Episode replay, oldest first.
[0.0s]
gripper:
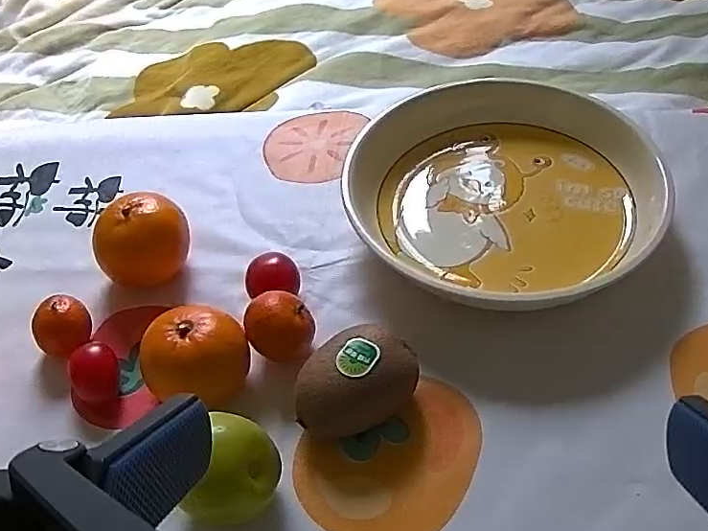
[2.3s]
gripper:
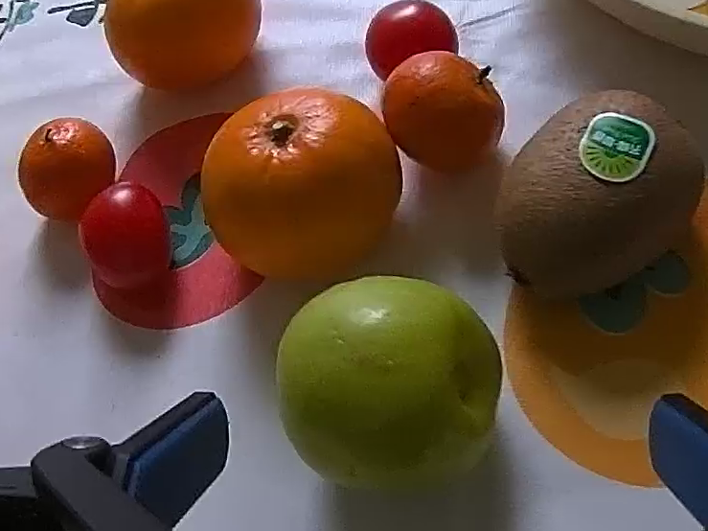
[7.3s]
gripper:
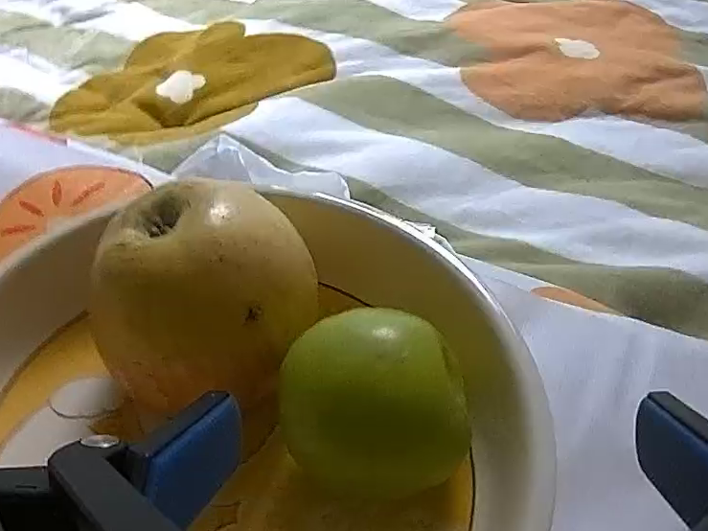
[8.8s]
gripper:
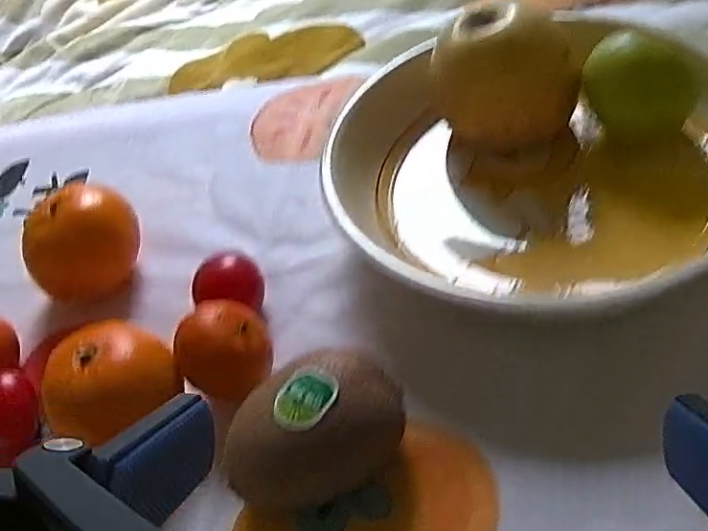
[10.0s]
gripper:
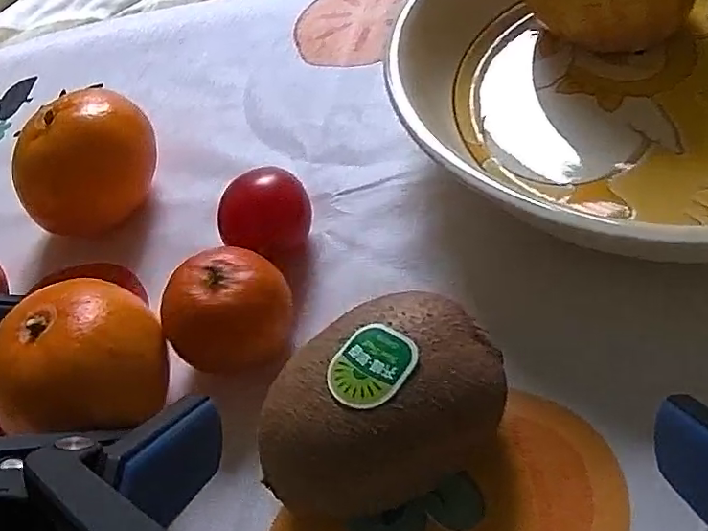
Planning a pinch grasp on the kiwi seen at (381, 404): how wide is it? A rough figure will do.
64 mm.

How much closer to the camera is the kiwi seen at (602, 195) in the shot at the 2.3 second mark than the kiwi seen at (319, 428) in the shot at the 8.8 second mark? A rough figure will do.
37 mm.

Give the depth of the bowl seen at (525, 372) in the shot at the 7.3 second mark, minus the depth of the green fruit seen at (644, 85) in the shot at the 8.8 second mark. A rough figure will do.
-104 mm.

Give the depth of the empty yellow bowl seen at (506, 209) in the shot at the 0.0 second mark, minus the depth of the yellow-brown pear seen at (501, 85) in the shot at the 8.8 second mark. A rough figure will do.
139 mm.

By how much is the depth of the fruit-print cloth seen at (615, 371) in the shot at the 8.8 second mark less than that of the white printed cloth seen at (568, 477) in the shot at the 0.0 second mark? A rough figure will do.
75 mm.

